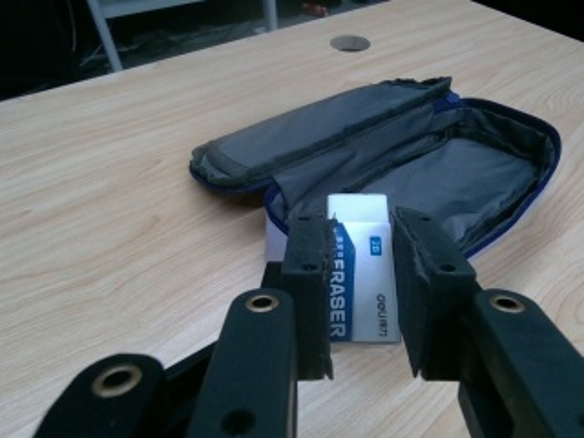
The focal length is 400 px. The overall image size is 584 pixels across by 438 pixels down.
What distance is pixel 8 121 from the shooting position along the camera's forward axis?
38.6 cm

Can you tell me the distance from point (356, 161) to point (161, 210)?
0.15 m

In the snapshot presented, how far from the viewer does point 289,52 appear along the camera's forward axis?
0.47m

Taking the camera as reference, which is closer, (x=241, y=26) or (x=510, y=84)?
(x=510, y=84)

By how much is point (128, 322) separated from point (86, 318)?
2.5 cm

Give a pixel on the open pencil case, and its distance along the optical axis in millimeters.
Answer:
(409, 165), 310 millimeters

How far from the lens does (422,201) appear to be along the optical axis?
28.1cm

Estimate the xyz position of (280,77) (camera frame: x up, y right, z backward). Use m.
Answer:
(0.153, -0.012, -0.430)

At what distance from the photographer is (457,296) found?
73 millimetres

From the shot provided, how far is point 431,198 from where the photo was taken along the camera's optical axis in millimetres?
283

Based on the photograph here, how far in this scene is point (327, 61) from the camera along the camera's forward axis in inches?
17.88

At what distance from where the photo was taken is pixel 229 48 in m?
0.48

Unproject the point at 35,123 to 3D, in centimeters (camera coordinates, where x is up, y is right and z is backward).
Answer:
(8.8, -23.5, -38.1)

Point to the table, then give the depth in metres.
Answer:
[79,210], 0.301 metres

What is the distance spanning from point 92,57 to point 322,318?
6.558ft

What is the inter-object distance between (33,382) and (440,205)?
0.869 ft

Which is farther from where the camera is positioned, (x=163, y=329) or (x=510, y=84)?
(x=510, y=84)

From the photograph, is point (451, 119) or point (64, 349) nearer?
point (64, 349)

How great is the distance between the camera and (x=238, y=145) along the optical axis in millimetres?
307
